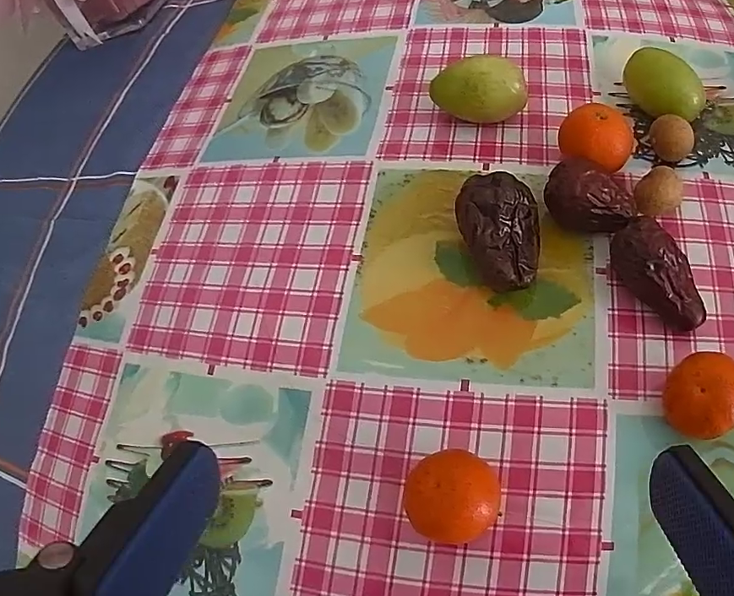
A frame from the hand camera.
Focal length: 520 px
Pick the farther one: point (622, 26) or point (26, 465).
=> point (622, 26)
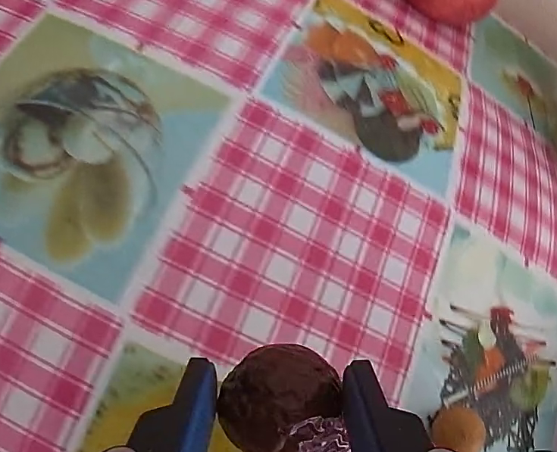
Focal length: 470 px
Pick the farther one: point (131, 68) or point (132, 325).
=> point (131, 68)
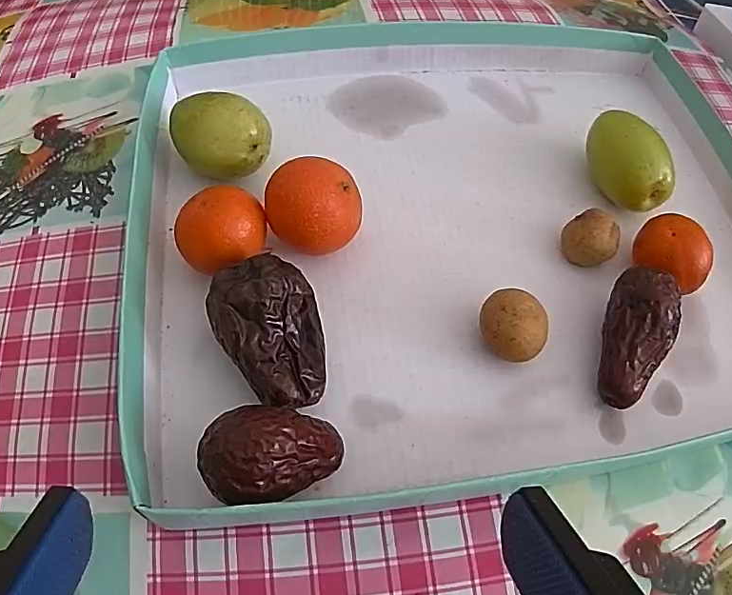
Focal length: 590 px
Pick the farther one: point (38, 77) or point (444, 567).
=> point (38, 77)
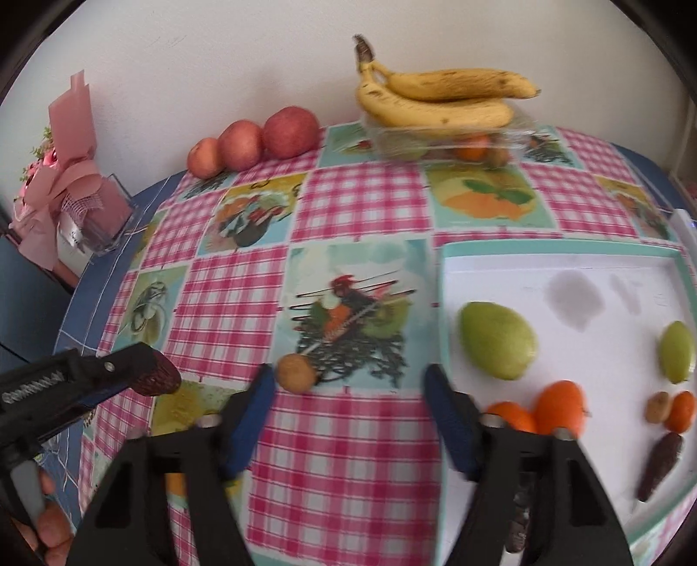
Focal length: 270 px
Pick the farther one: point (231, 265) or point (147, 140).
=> point (147, 140)
